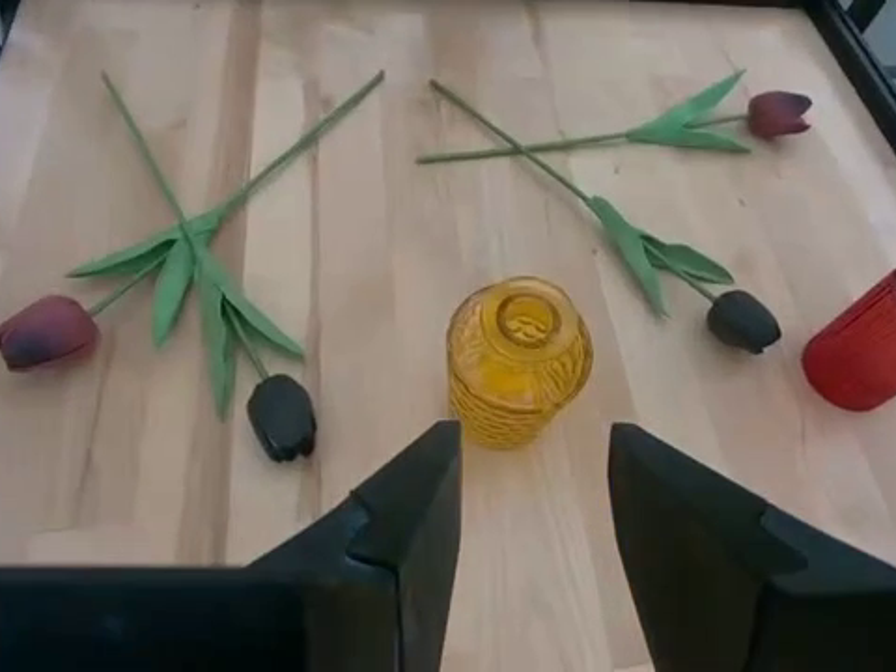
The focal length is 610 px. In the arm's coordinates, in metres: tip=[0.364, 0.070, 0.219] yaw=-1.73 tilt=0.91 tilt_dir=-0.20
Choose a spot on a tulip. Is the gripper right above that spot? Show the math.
Tulip: at (45, 335)
Spot straight below the gripper: (476, 611)
Gap right in the picture ≈ -0.230 m
Gap up in the picture ≈ 0.123 m
Picture right, in the arm's axes = (cos(yaw), sin(yaw)) = (cos(-1.73), sin(-1.73)) = (-0.159, -0.987)
Picture up, in the arm's axes = (-sin(yaw), cos(yaw)) = (0.987, -0.159)
Move = gap right × picture right + gap up × picture up = -0.230 × (-0.159, -0.987) + 0.123 × (0.987, -0.159) = (0.158, 0.207) m
New position = tip + move = (0.364, 0.070) + (0.158, 0.207) = (0.522, 0.277) m
Length of the move = √(0.158² + 0.207²) = 0.260 m
Lined up (within 0.02 m)? 0.260 ≥ 0.02, so no
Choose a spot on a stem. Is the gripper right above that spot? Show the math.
Stem: at (445, 92)
Spot straight below the gripper: (476, 611)
Gap right in the picture ≈ -0.031 m
Gap up in the picture ≈ 0.382 m
Picture right, in the arm's axes = (cos(yaw), sin(yaw)) = (cos(-1.73), sin(-1.73)) = (-0.159, -0.987)
Picture up, in the arm's axes = (-sin(yaw), cos(yaw)) = (0.987, -0.159)
Move = gap right × picture right + gap up × picture up = -0.031 × (-0.159, -0.987) + 0.382 × (0.987, -0.159) = (0.382, -0.030) m
New position = tip + move = (0.364, 0.070) + (0.382, -0.030) = (0.746, 0.040) m
Length of the move = √(0.382² + (-0.030)²) = 0.383 m
Lined up (within 0.02 m)? 0.383 ≥ 0.02, so no
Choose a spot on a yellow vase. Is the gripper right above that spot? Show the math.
Yellow vase: at (519, 342)
Spot straight below the gripper: (476, 611)
Gap right in the picture ≈ 0.013 m
Gap up in the picture ≈ 0.099 m
Picture right, in the arm's axes = (cos(yaw), sin(yaw)) = (cos(-1.73), sin(-1.73)) = (-0.159, -0.987)
Picture up, in the arm's axes = (-sin(yaw), cos(yaw)) = (0.987, -0.159)
Move = gap right × picture right + gap up × picture up = 0.013 × (-0.159, -0.987) + 0.099 × (0.987, -0.159) = (0.096, -0.029) m
New position = tip + move = (0.364, 0.070) + (0.096, -0.029) = (0.460, 0.041) m
Length of the move = √(0.096² + (-0.029)²) = 0.100 m
Lined up (within 0.02 m)? 0.100 ≥ 0.02, so no
